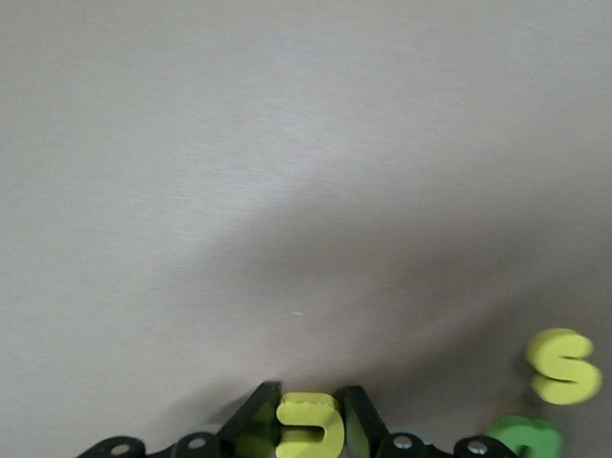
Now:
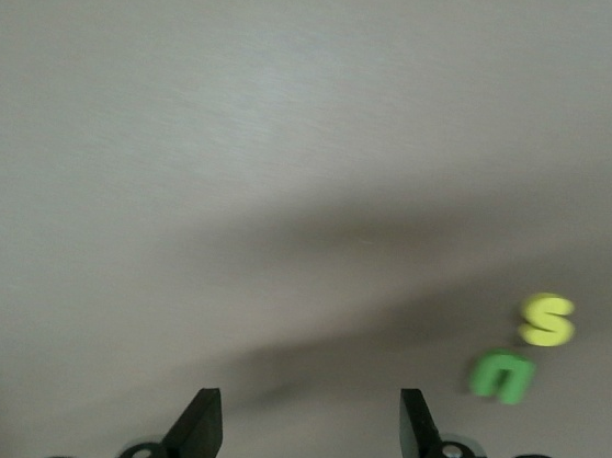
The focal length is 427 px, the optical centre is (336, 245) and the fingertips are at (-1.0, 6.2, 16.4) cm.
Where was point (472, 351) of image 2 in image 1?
[475, 426]
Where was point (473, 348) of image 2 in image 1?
[475, 423]
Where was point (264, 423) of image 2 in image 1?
out of view
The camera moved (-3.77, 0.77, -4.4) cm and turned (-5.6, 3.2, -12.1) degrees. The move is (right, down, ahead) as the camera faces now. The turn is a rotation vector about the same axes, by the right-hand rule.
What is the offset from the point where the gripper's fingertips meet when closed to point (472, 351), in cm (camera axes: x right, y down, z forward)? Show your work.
Match in image 1: (475, 426)
Lens distortion: small
Without the rotation = (475, 426) rotated by (5.6, -3.2, 12.1) degrees = (410, 398)
Shift in x = 410 - 472 = -62 px
Pixels from centre = 410 - 336 = 74 px
Depth = (focal length * move right - pixels from centre * move ahead) / shift = (427 * (-3.77) - 74 * (-4.4)) / (-62) = (-1609.79 - (-325.6)) / (-62) = -1284.19 / (-62) = 20.7 cm
Right of the camera = (x - centre x) * depth / focal length = (472 - 336) * 20.7 / 427 = 6.6 cm
Down from the camera = (y - centre y) * depth / focal length = (351 - 245) * 20.7 / 427 = 5.1 cm
Offset = (right, down, depth) - fingertips = (6.6, 5.1, 20.7) - (-1.0, 6.2, 16.4) = (7.6, -1.1, 4.3) cm
Between the fingers? no
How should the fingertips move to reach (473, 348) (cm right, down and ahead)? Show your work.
Match in image 1: (475, 423)
Lens distortion: small
Without the rotation = (475, 423) rotated by (5.6, -3.2, 12.1) degrees = (411, 395)
Shift in x = 411 - 473 = -62 px
Pixels from centre = 411 - 336 = 75 px
Depth = (focal length * move right - pixels from centre * move ahead) / shift = (427 * (-3.77) - 75 * (-4.4)) / (-62) = (-1609.79 - (-330)) / (-62) = -1279.79 / (-62) = 20.6 cm
Right of the camera = (x - centre x) * depth / focal length = (473 - 336) * 20.6 / 427 = 6.6 cm
Down from the camera = (y - centre y) * depth / focal length = (348 - 245) * 20.6 / 427 = 5.0 cm
Offset = (right, down, depth) - fingertips = (6.6, 5.0, 20.6) - (-1.0, 6.2, 16.4) = (7.6, -1.2, 4.2) cm
Between the fingers? no
